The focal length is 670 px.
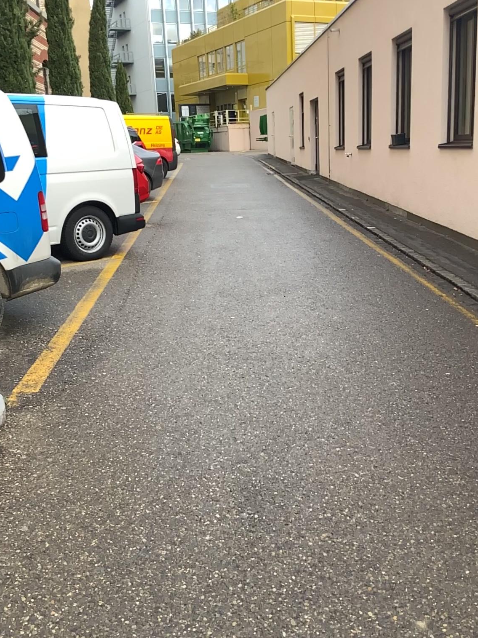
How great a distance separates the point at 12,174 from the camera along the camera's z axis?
492 cm

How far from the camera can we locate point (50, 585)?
237 cm

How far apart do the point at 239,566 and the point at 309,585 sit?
27cm

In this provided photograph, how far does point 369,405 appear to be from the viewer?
12.3ft

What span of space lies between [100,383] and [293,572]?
2074 mm

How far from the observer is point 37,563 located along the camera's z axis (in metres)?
2.49

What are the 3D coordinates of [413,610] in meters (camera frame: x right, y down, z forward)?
(0.57, 0.94, 2.19)

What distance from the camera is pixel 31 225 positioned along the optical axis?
197 inches

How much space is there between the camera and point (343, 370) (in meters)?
4.28

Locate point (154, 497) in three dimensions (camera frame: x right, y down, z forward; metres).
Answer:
(-0.36, 0.76, 2.90)

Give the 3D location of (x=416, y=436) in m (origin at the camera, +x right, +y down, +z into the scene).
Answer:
(0.89, 0.59, 3.37)

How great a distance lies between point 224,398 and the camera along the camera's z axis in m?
3.86

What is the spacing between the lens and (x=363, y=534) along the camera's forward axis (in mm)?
2593

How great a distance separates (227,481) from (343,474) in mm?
525

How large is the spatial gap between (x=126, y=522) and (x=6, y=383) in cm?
176

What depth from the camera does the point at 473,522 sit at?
266cm
